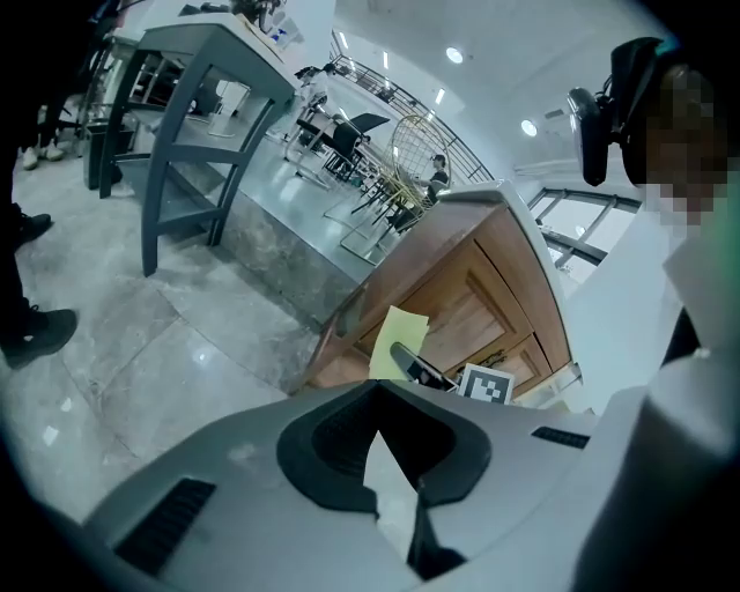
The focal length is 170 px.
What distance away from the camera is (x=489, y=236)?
0.227 metres

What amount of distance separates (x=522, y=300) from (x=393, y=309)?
0.246m

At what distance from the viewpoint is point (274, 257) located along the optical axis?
0.669 metres

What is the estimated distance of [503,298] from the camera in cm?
27.4

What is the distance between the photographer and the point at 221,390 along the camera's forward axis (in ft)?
1.187

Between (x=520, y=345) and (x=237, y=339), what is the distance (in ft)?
2.673

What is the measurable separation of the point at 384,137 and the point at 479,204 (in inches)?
227.75

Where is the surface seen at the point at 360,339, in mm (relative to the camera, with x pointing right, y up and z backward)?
(-27, -89, -340)

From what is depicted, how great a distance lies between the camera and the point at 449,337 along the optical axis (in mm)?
330

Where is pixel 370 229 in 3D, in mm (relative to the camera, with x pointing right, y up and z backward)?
(-28, 617, -1587)

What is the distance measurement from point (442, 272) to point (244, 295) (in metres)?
0.721

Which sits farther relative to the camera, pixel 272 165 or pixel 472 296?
pixel 272 165

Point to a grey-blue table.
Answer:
(198, 69)

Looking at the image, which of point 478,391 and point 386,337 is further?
point 386,337

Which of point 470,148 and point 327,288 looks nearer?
point 327,288

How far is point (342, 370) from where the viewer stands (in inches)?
21.97

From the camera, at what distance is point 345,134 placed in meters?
1.264

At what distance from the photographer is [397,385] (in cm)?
9.4
